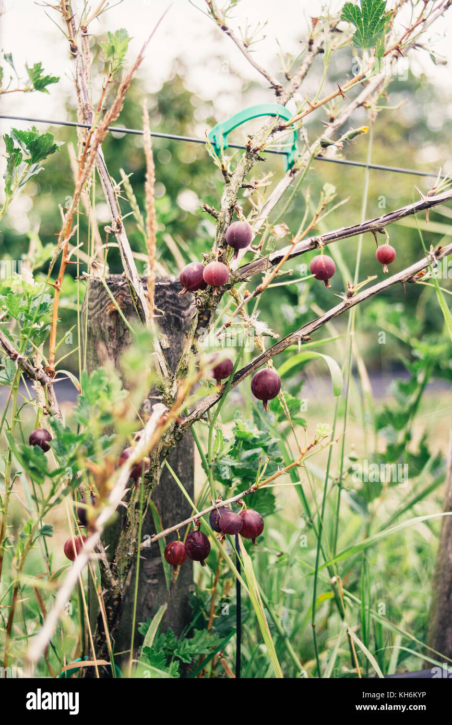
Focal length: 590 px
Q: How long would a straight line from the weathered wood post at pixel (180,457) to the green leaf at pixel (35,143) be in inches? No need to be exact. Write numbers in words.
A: Ten inches.
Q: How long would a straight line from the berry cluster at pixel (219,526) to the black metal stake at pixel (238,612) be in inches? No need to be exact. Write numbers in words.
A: Three inches.
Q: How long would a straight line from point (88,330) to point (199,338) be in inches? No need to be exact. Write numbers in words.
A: Five inches.
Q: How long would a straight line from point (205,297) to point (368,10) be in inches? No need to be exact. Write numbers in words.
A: Seven inches.
